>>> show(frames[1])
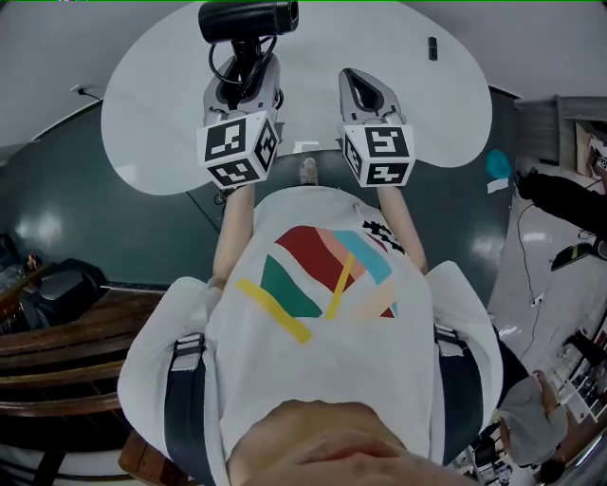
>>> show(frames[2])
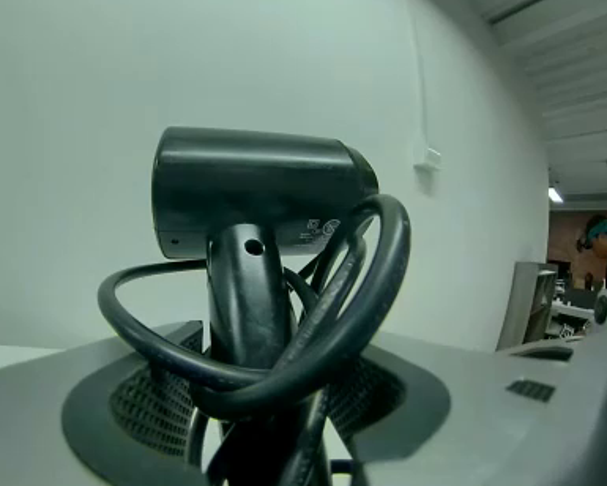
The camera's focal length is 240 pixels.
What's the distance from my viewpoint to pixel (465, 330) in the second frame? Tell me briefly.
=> Somewhere near 98.7 centimeters.
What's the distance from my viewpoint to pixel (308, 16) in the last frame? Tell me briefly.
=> Roughly 46.7 centimeters from the viewpoint.
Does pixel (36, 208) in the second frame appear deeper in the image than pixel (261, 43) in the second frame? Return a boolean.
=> False
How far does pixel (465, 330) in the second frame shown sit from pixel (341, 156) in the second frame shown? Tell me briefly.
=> My estimate is 120.1 centimeters.
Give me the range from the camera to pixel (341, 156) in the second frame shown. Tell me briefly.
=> The depth is 12.6 centimeters.
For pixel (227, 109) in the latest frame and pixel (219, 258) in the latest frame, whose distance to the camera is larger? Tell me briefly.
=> It would be pixel (227, 109) in the latest frame.
